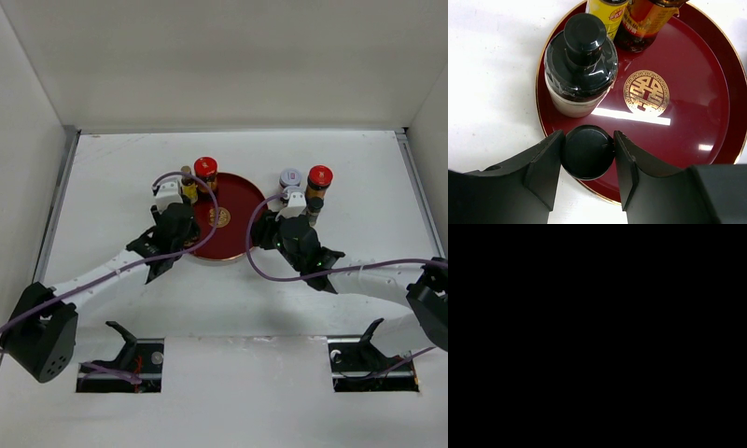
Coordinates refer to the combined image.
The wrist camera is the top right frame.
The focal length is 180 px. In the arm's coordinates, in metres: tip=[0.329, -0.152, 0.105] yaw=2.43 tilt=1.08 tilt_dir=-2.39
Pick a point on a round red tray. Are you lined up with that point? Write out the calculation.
Round red tray: pixel (709, 93)
Spot straight below the gripper: (588, 135)
Gap right in the image ≈ 0.202 m
Gap up in the image ≈ 0.072 m
Image right, in the arm's axes = (cos(yaw), sin(yaw)) = (cos(2.43), sin(2.43)) = (-0.757, 0.653)
Image up, in the arm's axes = (-sin(yaw), cos(yaw)) = (-0.653, -0.757)
Move = gap right × image right + gap up × image up = 0.202 × (-0.757, 0.653) + 0.072 × (-0.653, -0.757) = (-0.200, 0.077) m
Goal = tip + move = (0.329, -0.152) + (-0.200, 0.077) = (0.129, -0.075) m
Length of the move = √((-0.200)² + 0.077²) = 0.214 m
Lined up (within 0.02 m)? 0.214 ≥ 0.02, so no
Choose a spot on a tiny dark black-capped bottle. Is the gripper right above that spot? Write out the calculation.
Tiny dark black-capped bottle: pixel (587, 154)
Spot straight below the gripper: (588, 135)
Gap right in the image ≈ -0.003 m
Gap up in the image ≈ -0.015 m
Image right, in the arm's axes = (cos(yaw), sin(yaw)) = (cos(2.43), sin(2.43)) = (-0.757, 0.653)
Image up, in the arm's axes = (-sin(yaw), cos(yaw)) = (-0.653, -0.757)
Move = gap right × image right + gap up × image up = -0.003 × (-0.757, 0.653) + (-0.015) × (-0.653, -0.757) = (0.012, 0.009) m
Goal = tip + move = (0.329, -0.152) + (0.012, 0.009) = (0.341, -0.143) m
Length of the move = √(0.012² + 0.009²) = 0.015 m
Lined up (within 0.02 m)? 0.015 < 0.02, so yes
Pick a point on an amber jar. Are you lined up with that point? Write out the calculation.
Amber jar: pixel (646, 23)
Spot straight below the gripper: (588, 135)
Gap right in the image ≈ 0.067 m
Gap up in the image ≈ 0.125 m
Image right, in the arm's axes = (cos(yaw), sin(yaw)) = (cos(2.43), sin(2.43)) = (-0.757, 0.653)
Image up, in the arm's axes = (-sin(yaw), cos(yaw)) = (-0.653, -0.757)
Move = gap right × image right + gap up × image up = 0.067 × (-0.757, 0.653) + 0.125 × (-0.653, -0.757) = (-0.132, -0.051) m
Goal = tip + move = (0.329, -0.152) + (-0.132, -0.051) = (0.197, -0.203) m
Length of the move = √((-0.132)² + (-0.051)²) = 0.142 m
Lined up (within 0.02 m)? 0.142 ≥ 0.02, so no
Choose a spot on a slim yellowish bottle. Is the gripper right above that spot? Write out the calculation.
Slim yellowish bottle: pixel (606, 14)
Spot straight below the gripper: (588, 135)
Gap right in the image ≈ 0.015 m
Gap up in the image ≈ 0.112 m
Image right, in the arm's axes = (cos(yaw), sin(yaw)) = (cos(2.43), sin(2.43)) = (-0.757, 0.653)
Image up, in the arm's axes = (-sin(yaw), cos(yaw)) = (-0.653, -0.757)
Move = gap right × image right + gap up × image up = 0.015 × (-0.757, 0.653) + 0.112 × (-0.653, -0.757) = (-0.084, -0.075) m
Goal = tip + move = (0.329, -0.152) + (-0.084, -0.075) = (0.245, -0.227) m
Length of the move = √((-0.084)² + (-0.075)²) = 0.113 m
Lined up (within 0.02 m)? 0.113 ≥ 0.02, so no
